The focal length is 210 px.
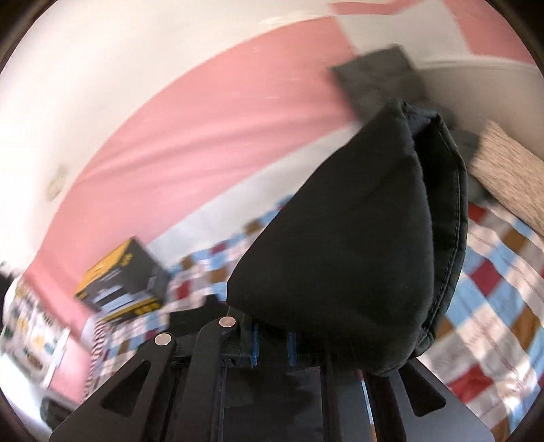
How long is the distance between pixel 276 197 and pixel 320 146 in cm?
25.3

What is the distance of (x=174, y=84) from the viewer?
0.531 meters

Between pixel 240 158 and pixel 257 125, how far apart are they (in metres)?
0.130

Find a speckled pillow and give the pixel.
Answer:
(510, 170)

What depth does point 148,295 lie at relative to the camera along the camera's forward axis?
0.638m

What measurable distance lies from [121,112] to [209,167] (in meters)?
0.422

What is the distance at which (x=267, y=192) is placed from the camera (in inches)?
30.20

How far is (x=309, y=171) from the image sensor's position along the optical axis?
0.753 metres

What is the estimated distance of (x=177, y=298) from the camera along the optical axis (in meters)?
0.655

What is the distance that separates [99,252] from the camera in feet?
2.482

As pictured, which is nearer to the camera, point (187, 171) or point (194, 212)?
point (187, 171)

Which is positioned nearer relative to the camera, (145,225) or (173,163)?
(173,163)

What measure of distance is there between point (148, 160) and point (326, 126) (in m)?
0.661

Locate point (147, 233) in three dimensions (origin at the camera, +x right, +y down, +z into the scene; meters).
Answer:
(-0.513, 0.018, 0.760)

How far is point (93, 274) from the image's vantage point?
2.004 feet

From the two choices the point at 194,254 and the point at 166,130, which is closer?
the point at 166,130

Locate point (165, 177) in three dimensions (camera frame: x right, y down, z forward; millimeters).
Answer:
(-385, -185, 677)

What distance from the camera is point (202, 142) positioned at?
0.647 m
